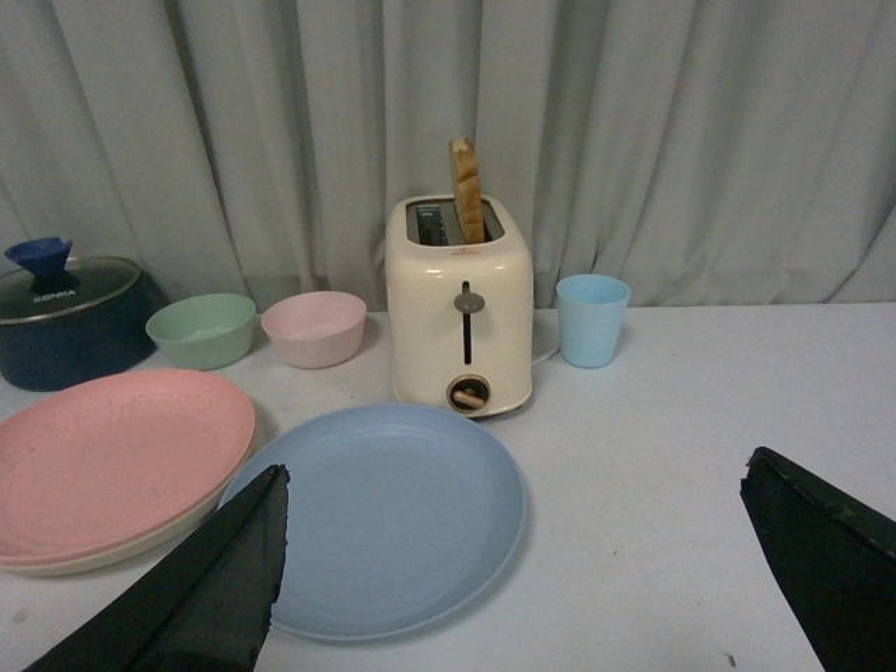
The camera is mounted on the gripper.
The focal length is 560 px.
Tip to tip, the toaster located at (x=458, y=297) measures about 181mm.
